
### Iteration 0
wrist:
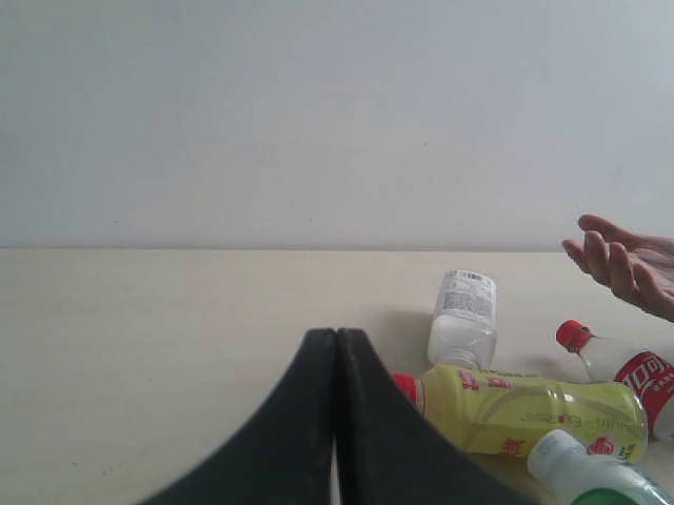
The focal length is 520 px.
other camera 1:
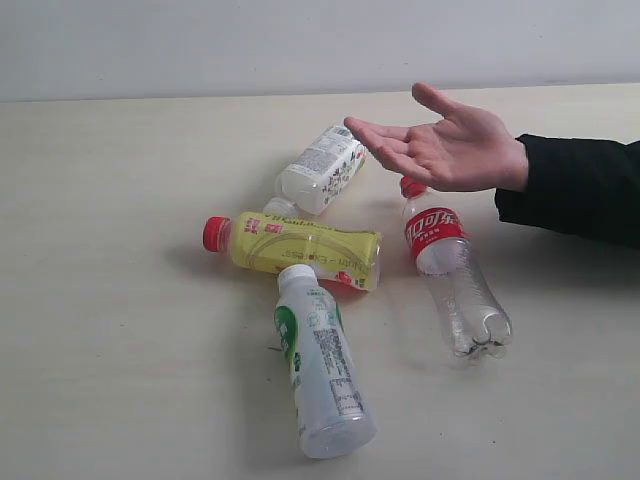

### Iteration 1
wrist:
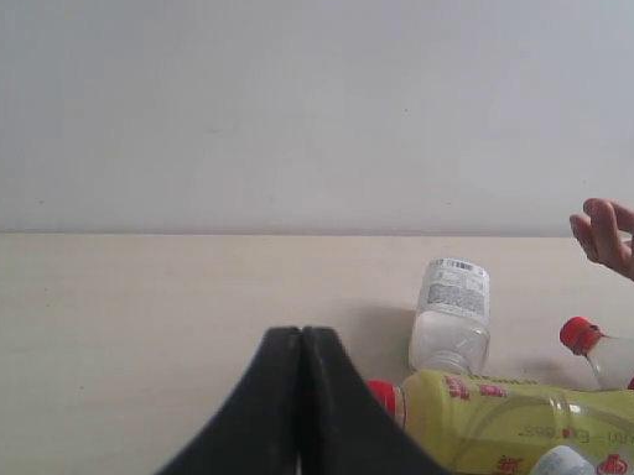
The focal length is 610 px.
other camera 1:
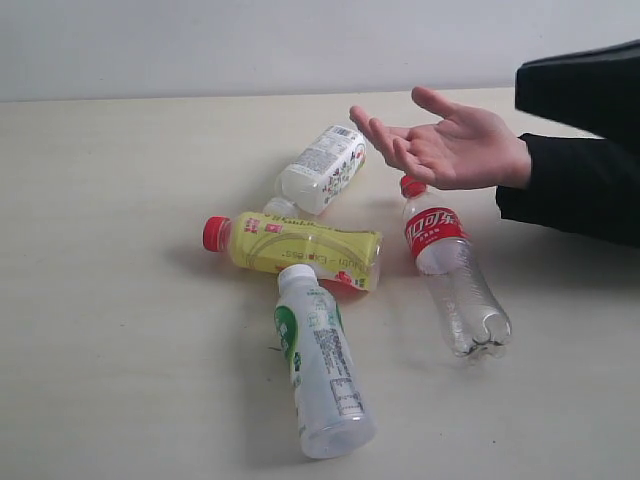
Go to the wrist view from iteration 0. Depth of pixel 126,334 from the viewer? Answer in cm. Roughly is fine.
50
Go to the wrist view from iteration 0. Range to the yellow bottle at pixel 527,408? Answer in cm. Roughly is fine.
39
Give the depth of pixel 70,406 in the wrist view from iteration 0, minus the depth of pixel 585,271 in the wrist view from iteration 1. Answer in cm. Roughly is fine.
-38
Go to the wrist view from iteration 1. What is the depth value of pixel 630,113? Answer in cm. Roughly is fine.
83
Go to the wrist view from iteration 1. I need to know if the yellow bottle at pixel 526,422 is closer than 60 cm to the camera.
yes
